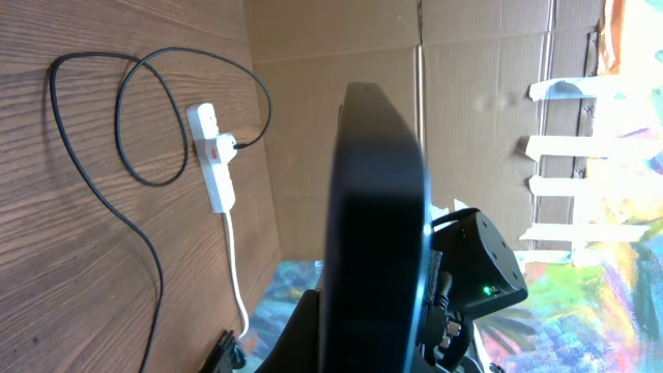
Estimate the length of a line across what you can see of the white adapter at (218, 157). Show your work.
Physical span: about 20.2 cm
Edge pixels: (204, 104), (232, 205)
Span in pixels = sqrt((232 - 204)^2 + (205 - 104)^2) = 105 px
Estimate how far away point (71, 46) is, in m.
0.365
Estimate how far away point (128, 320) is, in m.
0.425
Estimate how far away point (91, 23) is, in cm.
39.3
